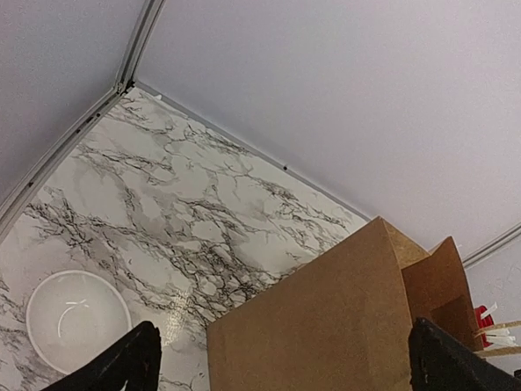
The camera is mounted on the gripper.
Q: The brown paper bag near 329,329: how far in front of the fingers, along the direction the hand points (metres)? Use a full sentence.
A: The axial distance from the jaws to the brown paper bag near 329,329 is 0.070 m.
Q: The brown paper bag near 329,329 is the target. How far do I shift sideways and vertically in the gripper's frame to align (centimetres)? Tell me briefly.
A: Go 3.3 cm right and 8.4 cm down.
